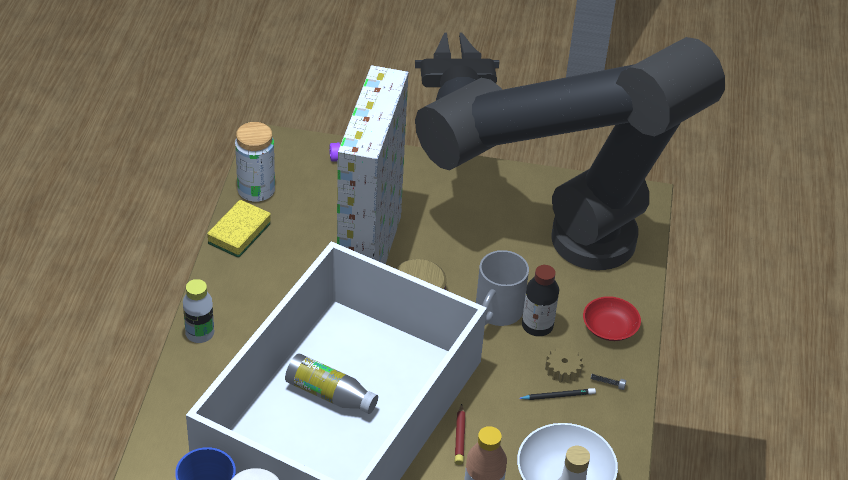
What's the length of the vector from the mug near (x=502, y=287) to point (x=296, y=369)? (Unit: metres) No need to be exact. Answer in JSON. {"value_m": 0.3}
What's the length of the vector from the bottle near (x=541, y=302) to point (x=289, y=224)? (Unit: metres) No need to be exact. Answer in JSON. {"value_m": 0.5}
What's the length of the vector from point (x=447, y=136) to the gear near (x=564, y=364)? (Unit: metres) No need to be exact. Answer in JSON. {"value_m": 0.4}
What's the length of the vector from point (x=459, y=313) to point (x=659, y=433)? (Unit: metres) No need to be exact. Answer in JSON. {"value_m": 1.3}
